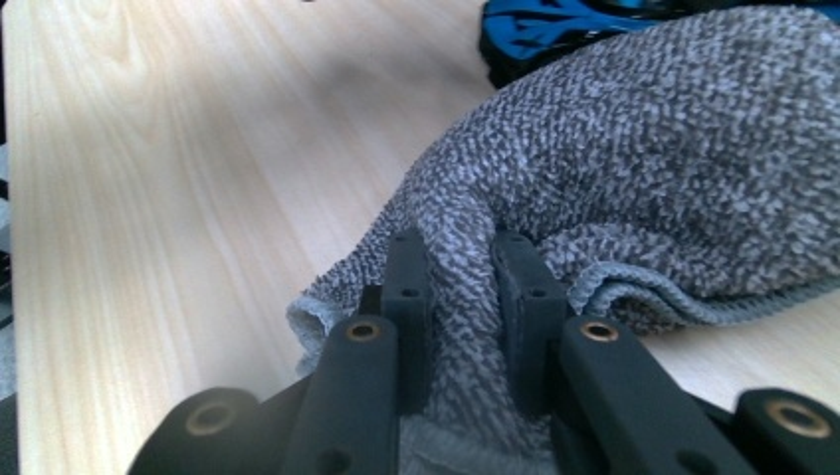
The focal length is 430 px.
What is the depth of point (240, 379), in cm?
13.1
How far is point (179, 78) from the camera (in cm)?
21.4
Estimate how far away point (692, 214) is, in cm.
8.6
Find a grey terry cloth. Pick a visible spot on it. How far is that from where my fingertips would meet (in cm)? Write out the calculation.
Where the fingertips would meet: at (453, 262), depth ≈ 11.2 cm
Grey terry cloth: at (648, 155), depth ≈ 8.6 cm
Forward = object depth - fingertip depth = 8.6 - 11.2 = -2.6 cm
Right of the fingertips ≈ 3.7 cm
Down from the fingertips ≈ -2.3 cm
Total distance = sqrt(forward^2 + right^2 + down^2) = sqrt((-2.6)^2 + 3.7^2 + (-2.3)^2) = 5.1 cm
